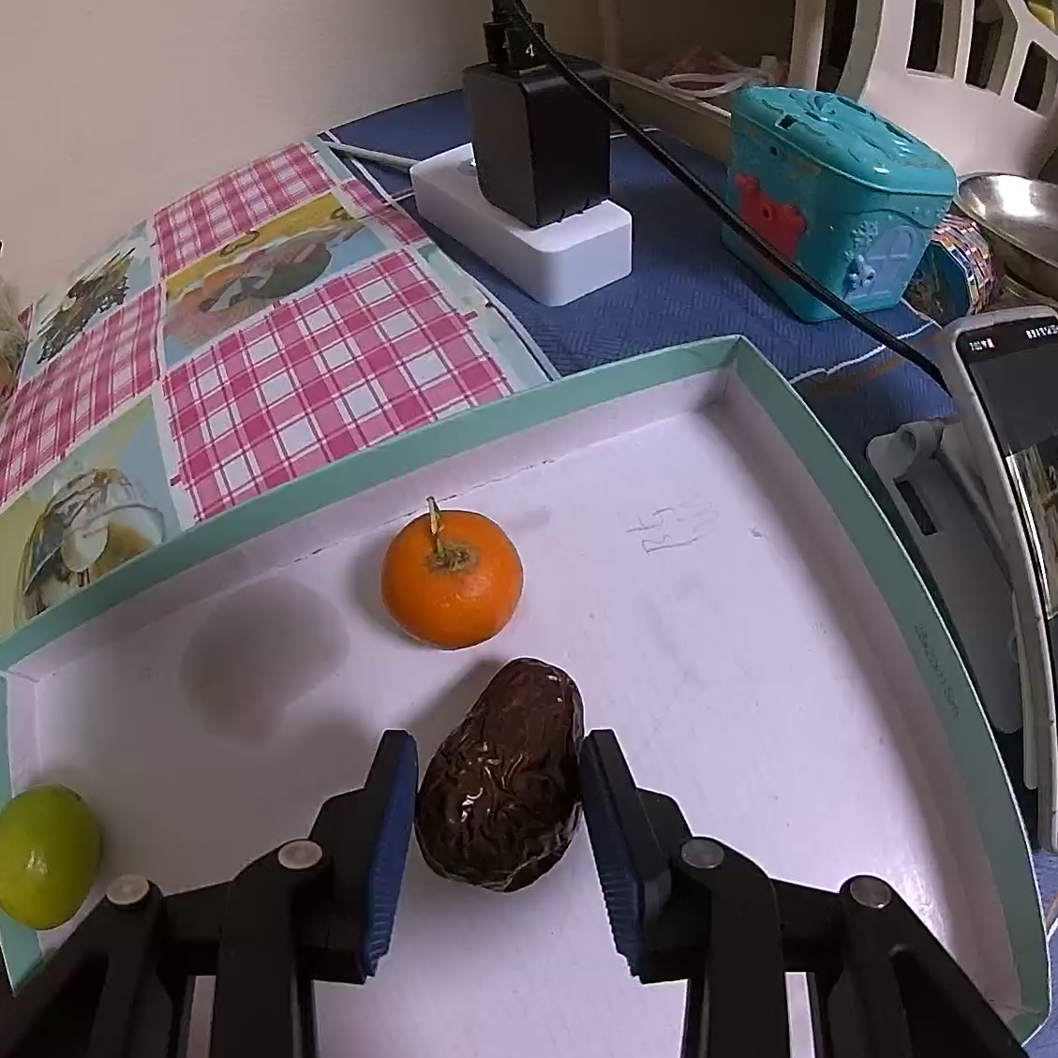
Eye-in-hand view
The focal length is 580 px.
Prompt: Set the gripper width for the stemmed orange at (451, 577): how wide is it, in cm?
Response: about 3.5 cm

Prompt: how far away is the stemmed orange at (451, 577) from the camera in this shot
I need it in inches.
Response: about 5.2 in

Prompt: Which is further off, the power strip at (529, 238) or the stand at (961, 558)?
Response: the power strip

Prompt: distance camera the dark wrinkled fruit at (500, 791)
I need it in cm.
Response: about 10.9 cm

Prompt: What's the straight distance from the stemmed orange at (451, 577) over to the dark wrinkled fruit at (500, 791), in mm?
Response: about 49 mm

